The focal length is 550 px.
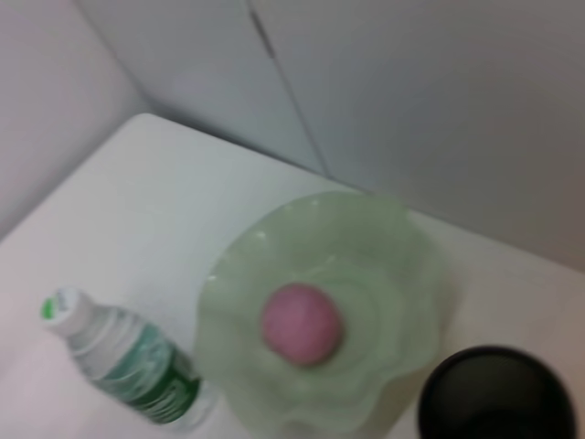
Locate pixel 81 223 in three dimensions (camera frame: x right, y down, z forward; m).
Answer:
(-0.282, 0.004, 0.723)

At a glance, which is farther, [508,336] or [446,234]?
[446,234]

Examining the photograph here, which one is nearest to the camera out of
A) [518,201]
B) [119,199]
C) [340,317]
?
[518,201]

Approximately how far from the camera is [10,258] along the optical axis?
0.73 m

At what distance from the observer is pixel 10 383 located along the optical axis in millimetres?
590

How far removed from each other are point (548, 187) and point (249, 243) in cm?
26.1

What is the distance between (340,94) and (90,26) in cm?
46.3

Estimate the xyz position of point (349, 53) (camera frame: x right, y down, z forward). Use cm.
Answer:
(3.7, -12.2, 40.5)

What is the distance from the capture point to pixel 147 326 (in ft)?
1.38

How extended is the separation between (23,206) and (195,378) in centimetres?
47.1

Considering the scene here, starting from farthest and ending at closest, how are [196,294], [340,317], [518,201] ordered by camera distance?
[196,294]
[340,317]
[518,201]

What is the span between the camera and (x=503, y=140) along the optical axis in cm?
37.0

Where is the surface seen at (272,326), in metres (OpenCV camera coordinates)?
(-0.021, 0.085, 0.448)

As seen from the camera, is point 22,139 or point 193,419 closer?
point 193,419

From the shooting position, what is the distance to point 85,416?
529 mm

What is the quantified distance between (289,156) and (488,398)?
354 millimetres

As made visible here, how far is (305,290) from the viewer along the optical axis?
1.493 ft

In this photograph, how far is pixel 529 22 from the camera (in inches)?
11.23

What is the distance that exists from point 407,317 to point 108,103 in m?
0.57

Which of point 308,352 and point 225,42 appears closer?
point 308,352

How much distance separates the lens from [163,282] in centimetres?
60.4

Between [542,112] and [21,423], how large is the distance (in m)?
0.54

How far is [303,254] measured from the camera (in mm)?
528
